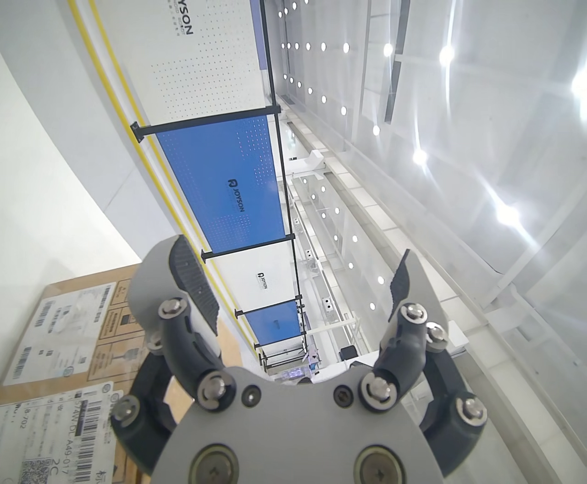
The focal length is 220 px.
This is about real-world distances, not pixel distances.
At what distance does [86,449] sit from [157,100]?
2135 millimetres

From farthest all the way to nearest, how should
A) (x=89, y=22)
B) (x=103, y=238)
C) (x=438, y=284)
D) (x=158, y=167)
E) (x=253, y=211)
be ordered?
(x=438, y=284) > (x=253, y=211) > (x=158, y=167) > (x=89, y=22) > (x=103, y=238)

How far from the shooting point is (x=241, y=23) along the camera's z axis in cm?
143.0

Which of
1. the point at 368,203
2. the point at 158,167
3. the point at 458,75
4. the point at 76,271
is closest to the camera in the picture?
the point at 76,271

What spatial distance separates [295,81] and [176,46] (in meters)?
13.082

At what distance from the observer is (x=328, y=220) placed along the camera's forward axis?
10992mm

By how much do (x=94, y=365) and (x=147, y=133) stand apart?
2.091 metres

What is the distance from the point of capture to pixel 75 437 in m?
0.145

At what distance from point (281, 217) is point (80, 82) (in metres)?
1.903

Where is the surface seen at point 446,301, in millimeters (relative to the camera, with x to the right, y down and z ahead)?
(4776, 1939, 6961)

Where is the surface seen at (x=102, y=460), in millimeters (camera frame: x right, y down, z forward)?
(-140, 156, 136)

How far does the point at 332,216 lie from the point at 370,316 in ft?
16.068

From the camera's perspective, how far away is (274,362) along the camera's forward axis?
214.80 inches

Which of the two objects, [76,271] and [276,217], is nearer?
[76,271]

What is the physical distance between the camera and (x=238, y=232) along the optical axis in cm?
258.7

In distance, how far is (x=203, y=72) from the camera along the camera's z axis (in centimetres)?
156.4

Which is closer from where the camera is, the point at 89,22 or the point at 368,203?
the point at 89,22

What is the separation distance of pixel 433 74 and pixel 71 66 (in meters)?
8.157

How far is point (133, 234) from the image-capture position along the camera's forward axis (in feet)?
4.554

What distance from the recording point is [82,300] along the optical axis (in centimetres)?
23.2

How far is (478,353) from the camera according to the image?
5826mm

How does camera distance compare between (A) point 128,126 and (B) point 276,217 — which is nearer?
(A) point 128,126

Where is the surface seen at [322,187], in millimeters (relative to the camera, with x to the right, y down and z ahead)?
(1175, -2780, 11165)
